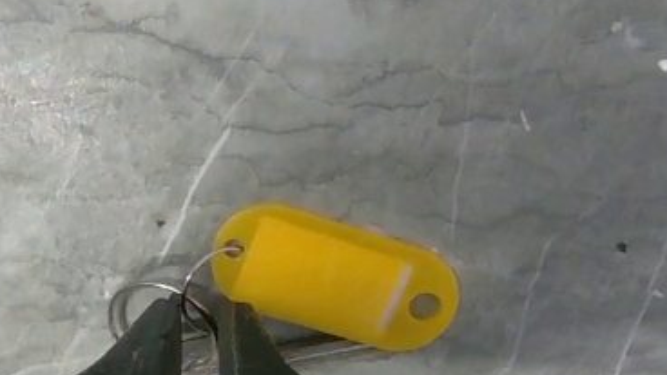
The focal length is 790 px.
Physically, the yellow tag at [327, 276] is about 49 mm in length.
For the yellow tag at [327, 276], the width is 21 mm.
